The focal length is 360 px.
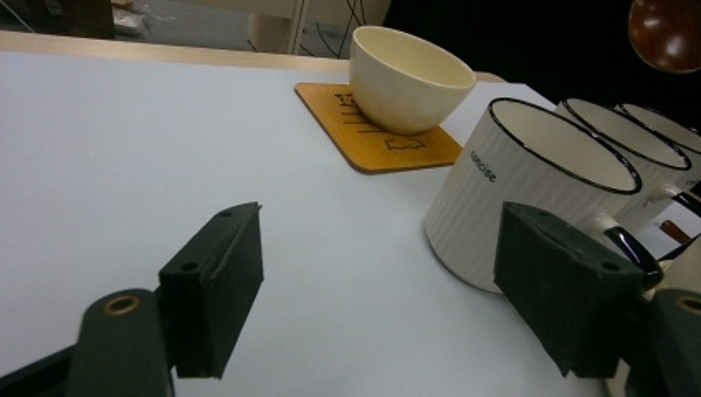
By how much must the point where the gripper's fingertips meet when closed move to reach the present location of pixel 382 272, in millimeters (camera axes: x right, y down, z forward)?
(10, 38, 102)

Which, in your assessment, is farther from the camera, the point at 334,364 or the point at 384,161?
the point at 384,161

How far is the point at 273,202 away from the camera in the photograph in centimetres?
22.9

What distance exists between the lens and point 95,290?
15.5cm

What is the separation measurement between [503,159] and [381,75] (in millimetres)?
143

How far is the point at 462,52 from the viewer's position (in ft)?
4.558

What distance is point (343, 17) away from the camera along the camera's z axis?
65.02 inches

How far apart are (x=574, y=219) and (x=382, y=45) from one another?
261 mm

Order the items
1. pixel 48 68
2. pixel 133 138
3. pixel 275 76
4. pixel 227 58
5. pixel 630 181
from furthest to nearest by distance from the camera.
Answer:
pixel 227 58
pixel 275 76
pixel 48 68
pixel 133 138
pixel 630 181

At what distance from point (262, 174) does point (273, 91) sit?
0.416 feet

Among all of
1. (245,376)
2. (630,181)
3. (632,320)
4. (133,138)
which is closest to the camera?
(632,320)

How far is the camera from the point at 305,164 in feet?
0.883

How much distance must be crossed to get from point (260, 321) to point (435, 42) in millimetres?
1526

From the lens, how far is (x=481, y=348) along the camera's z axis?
7.70 inches

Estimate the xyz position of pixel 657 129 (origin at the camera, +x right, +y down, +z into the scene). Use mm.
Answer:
(281, -62, 323)

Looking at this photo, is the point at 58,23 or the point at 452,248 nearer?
the point at 452,248

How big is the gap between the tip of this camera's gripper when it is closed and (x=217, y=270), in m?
0.057

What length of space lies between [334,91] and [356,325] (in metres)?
0.256

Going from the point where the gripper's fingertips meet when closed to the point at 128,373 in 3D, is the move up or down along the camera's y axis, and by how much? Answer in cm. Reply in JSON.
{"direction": "down", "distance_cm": 1.7}

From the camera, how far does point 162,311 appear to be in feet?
0.214

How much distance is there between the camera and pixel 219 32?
2053 mm

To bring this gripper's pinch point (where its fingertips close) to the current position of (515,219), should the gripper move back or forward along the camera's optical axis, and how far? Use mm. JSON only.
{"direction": "back", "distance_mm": 22}

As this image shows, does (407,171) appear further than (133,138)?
Yes

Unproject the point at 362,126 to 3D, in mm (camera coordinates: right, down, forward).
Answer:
(13, -66, 330)

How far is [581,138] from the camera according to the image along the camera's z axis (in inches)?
8.79

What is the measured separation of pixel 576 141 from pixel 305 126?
0.202 metres

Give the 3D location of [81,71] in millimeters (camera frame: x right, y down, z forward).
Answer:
(-203, -96, 270)
